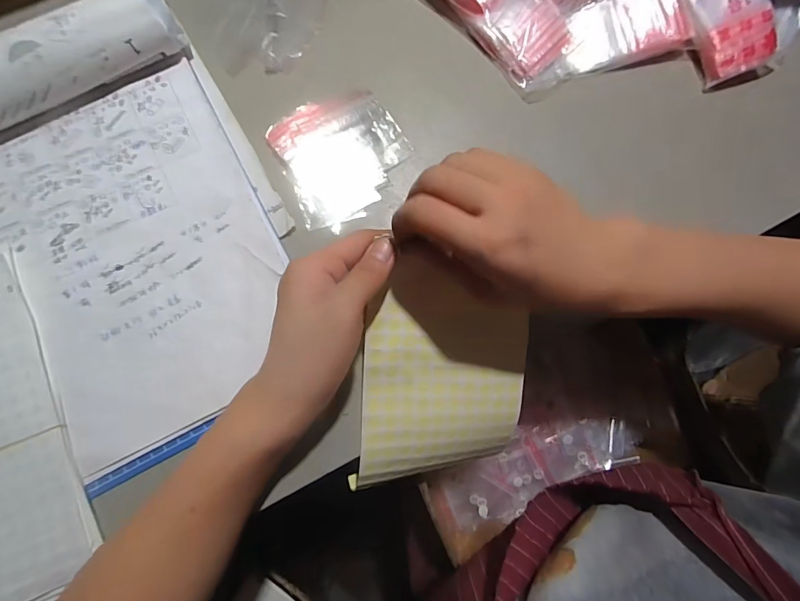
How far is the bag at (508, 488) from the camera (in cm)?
41.8
